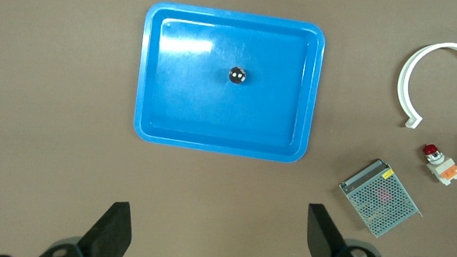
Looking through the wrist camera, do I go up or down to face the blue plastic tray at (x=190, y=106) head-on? up
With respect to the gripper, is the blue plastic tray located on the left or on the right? left
